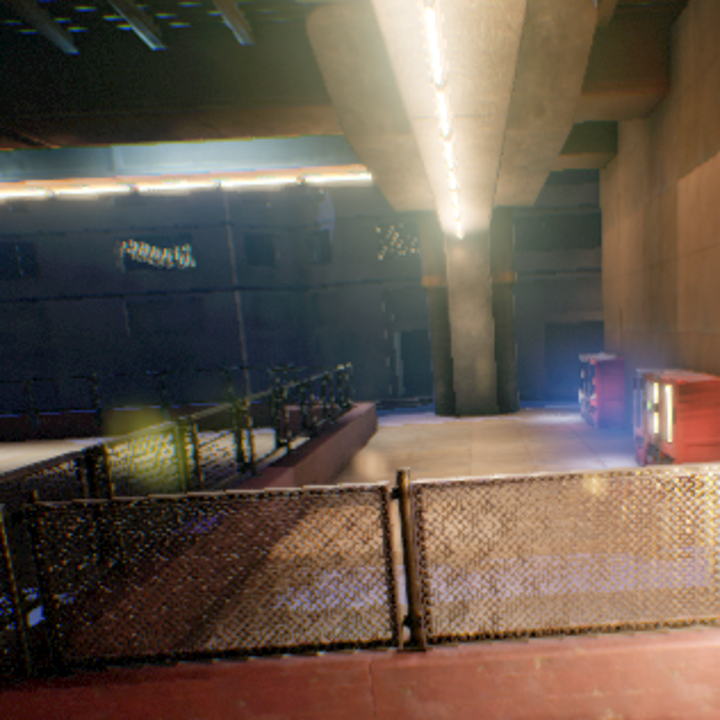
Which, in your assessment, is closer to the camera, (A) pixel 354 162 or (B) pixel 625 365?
(B) pixel 625 365

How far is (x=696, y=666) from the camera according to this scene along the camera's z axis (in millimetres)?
4446

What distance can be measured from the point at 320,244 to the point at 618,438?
24386mm

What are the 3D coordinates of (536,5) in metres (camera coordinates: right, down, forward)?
(2.72, -5.10, 11.34)

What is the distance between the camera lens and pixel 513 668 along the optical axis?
4.65 metres

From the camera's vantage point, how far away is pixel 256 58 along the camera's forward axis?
16.4 meters

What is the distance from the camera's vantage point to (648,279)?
56.6 feet

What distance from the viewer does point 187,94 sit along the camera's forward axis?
54.7ft

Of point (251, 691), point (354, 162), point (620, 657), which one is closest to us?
point (620, 657)

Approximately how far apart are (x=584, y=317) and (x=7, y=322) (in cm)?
2852

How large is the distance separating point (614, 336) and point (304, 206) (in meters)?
22.0

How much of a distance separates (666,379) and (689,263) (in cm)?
269

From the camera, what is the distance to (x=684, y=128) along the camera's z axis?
14083mm

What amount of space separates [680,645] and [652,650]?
7.6 inches

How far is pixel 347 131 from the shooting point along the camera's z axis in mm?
14880

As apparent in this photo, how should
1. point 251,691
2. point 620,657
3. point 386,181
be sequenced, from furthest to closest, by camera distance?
point 386,181
point 251,691
point 620,657

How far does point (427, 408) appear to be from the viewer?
109 ft

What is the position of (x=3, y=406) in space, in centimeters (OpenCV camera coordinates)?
(-1923, 315, 4550)

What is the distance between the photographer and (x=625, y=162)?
1954 cm

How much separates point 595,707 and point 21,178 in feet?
73.5

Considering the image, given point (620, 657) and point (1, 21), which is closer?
point (620, 657)

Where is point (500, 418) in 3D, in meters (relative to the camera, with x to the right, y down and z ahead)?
(5.00, 2.08, 24.92)
